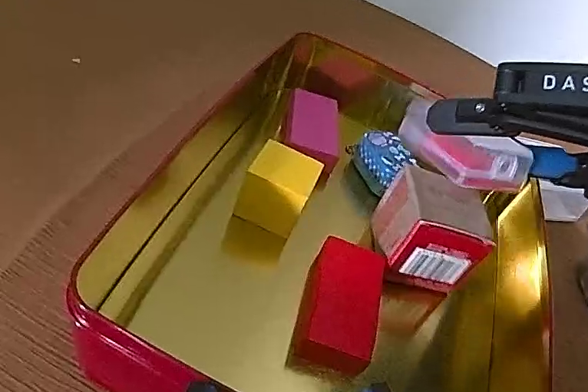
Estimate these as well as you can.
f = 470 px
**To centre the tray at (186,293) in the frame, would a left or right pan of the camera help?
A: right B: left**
B

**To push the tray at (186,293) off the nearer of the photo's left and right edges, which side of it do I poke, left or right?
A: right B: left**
A

